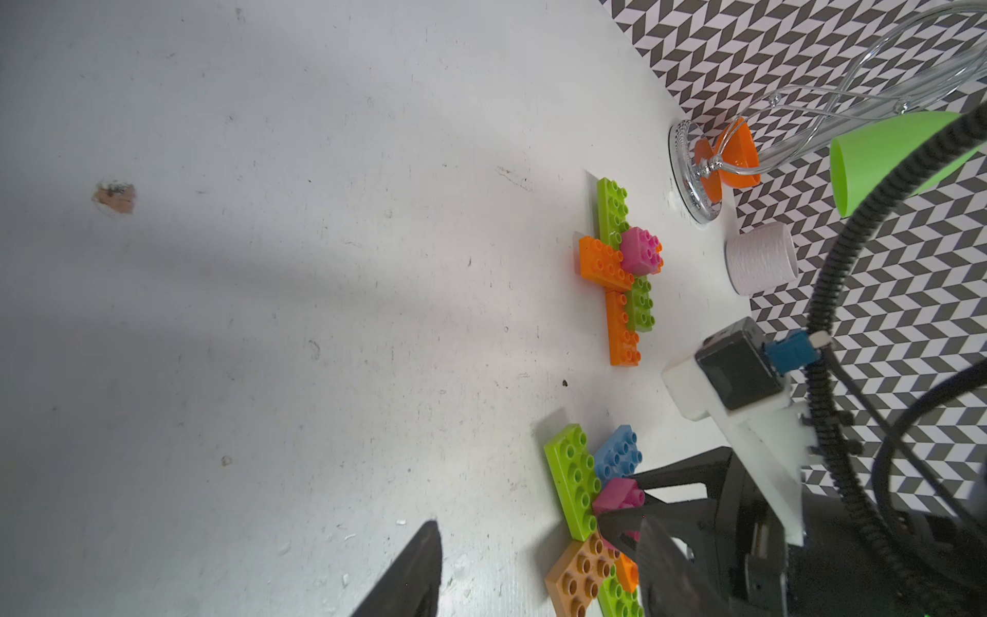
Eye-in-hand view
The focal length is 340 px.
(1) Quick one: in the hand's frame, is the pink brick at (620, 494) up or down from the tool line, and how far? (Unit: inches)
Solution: 4.3 down
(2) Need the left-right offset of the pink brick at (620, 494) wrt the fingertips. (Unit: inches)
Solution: 2.7 right
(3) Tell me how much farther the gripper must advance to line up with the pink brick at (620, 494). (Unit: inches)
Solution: 3.8
